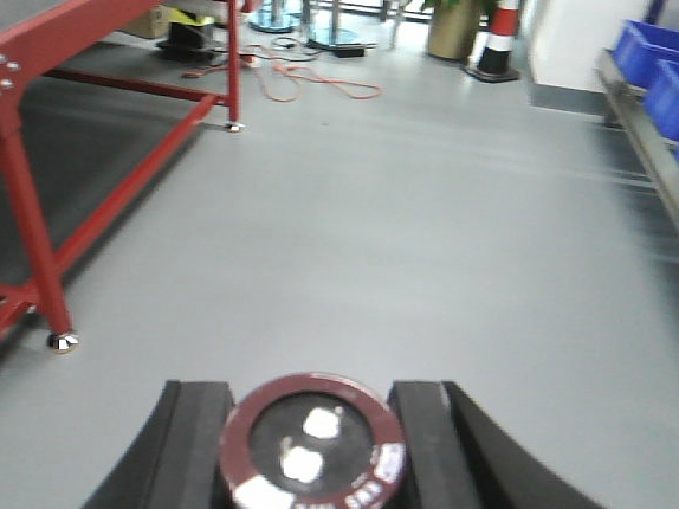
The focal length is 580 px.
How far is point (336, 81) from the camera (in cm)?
314.6
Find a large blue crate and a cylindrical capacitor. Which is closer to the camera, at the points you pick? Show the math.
Large blue crate: at (666, 101), depth ≈ 198.3 cm
Cylindrical capacitor: at (314, 446), depth ≈ 10.6 cm
Compare the depths: 10.6 < 198.3
Closer: cylindrical capacitor
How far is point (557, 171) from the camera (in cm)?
246.2
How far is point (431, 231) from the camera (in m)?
2.050
